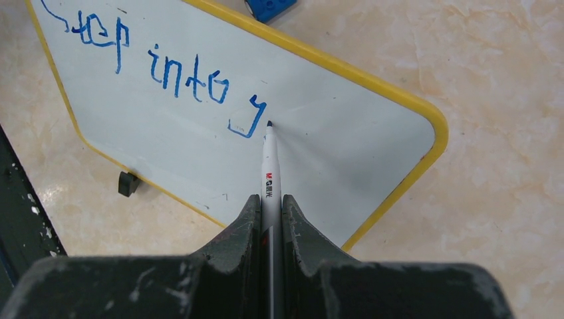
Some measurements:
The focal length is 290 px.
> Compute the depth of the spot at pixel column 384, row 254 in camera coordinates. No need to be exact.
31 cm
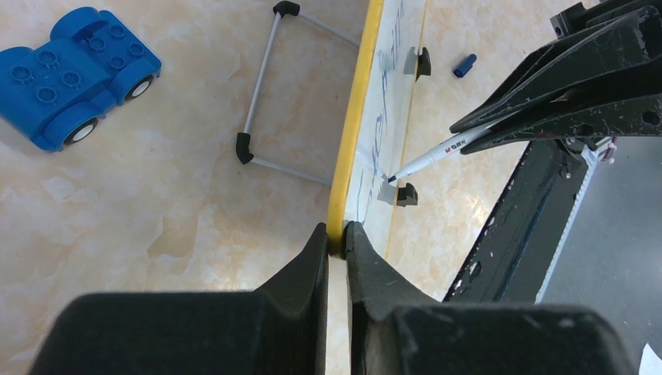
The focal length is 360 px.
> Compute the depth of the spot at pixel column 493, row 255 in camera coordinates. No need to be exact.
42 cm
